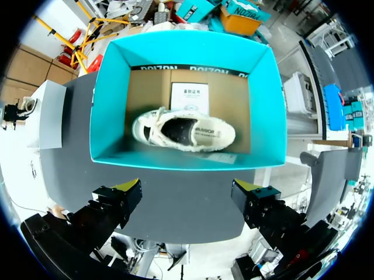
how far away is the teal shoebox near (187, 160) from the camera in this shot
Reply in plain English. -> 23.7 centimetres.
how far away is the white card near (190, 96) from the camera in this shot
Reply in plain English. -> 34.6 centimetres.
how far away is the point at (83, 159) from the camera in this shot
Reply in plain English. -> 34.4 centimetres.
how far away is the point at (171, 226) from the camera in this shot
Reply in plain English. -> 35.2 centimetres.
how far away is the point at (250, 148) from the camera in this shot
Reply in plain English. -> 34.3 centimetres.
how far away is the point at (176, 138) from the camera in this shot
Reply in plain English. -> 27.1 centimetres.
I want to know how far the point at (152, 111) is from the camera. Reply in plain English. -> Looks like 29.0 centimetres.
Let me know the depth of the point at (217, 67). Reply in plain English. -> Its depth is about 31.5 centimetres.
